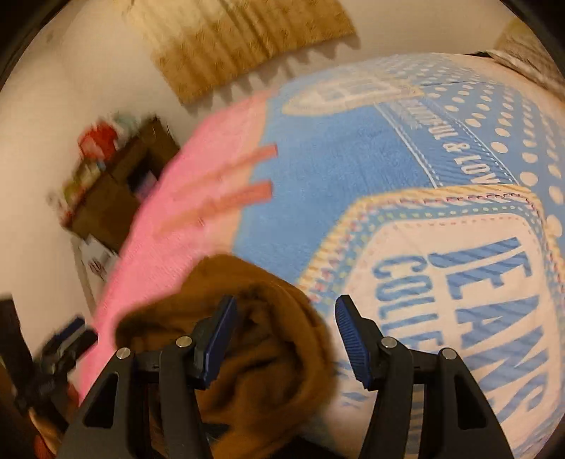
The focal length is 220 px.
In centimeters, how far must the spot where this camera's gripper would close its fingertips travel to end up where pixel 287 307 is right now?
1.7

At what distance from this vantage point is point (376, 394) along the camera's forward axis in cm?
12.3

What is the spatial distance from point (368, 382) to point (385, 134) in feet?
1.105

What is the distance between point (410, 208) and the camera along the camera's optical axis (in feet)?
0.653

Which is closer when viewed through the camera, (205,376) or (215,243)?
(205,376)

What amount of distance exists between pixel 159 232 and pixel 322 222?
328 millimetres

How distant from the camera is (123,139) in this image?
4.121 feet

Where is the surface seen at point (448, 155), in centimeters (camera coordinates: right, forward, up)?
(21.7, 21.1, 11.6)

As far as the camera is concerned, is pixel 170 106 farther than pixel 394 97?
Yes

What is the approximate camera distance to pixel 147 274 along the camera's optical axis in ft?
1.063

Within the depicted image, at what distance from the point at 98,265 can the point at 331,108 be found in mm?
1809

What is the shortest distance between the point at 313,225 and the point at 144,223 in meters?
0.424

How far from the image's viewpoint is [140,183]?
137.7cm

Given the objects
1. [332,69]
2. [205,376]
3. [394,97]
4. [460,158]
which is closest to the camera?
[205,376]

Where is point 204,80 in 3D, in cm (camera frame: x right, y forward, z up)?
(-60.2, 121.4, 122.5)

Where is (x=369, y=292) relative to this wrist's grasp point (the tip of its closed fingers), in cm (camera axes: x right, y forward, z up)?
(7.1, 4.4, -0.6)

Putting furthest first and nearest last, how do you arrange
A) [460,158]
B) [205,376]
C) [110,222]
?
[110,222], [460,158], [205,376]

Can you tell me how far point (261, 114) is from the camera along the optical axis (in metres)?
0.542

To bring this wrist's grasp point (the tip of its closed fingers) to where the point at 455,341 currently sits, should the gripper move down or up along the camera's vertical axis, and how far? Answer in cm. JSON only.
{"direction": "down", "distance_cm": 3.9}

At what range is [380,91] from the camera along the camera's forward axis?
38.1 centimetres

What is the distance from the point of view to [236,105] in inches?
29.50

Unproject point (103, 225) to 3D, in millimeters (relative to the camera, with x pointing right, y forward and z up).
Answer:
(-1144, 1019, 111)

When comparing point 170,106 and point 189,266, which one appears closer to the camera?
point 189,266

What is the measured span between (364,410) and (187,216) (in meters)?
0.386

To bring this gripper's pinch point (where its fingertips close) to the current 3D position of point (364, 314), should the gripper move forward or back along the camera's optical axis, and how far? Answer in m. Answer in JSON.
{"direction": "forward", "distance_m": 0.035}

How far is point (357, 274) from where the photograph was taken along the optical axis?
0.187 meters
